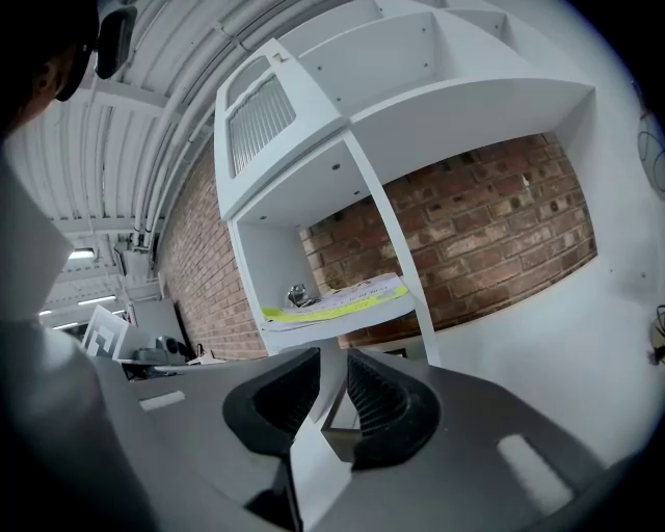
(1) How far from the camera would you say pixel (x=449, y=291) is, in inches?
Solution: 15.8 in.
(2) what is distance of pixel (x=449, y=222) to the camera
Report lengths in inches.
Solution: 15.1 in.
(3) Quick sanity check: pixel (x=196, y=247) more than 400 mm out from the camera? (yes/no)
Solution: Yes.
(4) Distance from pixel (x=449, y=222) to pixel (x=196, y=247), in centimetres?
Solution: 155.8 cm.
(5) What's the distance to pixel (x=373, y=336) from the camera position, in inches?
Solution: 20.1 in.
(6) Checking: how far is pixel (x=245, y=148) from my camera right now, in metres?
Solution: 0.260 m.
